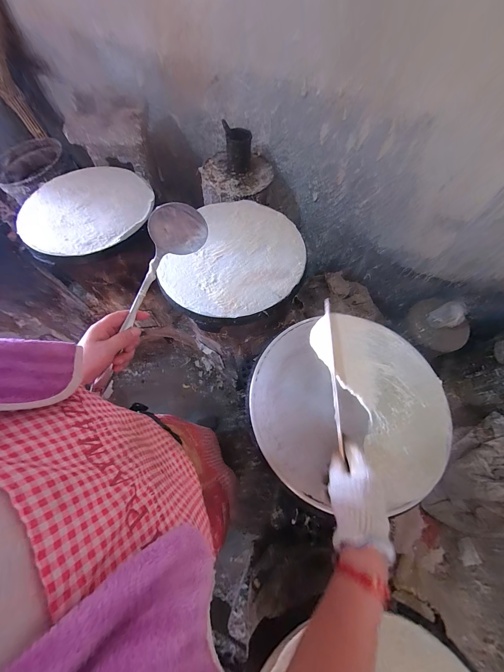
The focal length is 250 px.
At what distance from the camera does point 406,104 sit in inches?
29.84

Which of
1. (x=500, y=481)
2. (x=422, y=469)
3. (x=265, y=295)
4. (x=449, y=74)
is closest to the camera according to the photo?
(x=422, y=469)

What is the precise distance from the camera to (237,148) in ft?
3.001

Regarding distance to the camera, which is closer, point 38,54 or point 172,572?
point 172,572

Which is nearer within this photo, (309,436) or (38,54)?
(309,436)

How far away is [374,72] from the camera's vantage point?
728 millimetres

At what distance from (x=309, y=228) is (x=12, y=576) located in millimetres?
1327

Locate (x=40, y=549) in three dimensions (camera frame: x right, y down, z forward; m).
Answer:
(-0.126, 0.128, 0.150)

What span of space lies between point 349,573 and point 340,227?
47.19 inches

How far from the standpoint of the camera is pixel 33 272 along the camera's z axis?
37.26 inches

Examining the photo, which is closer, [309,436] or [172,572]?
[172,572]

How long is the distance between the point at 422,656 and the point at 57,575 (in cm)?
51.6

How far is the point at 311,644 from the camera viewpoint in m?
0.252

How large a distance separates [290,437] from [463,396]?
125.9 cm

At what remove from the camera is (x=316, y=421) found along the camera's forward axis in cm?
47.6

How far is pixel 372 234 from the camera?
1.134m

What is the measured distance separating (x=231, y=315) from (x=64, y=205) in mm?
645

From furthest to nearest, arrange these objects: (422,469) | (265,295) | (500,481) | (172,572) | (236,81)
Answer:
(500,481), (236,81), (265,295), (422,469), (172,572)

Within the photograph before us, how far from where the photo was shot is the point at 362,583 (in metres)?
0.264

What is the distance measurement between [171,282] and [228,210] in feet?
0.933

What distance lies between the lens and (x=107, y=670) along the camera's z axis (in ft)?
0.418

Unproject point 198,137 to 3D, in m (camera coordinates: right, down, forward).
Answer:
(-0.224, -0.830, 1.052)

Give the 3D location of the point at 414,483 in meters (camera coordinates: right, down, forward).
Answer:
(0.285, 0.259, 0.440)
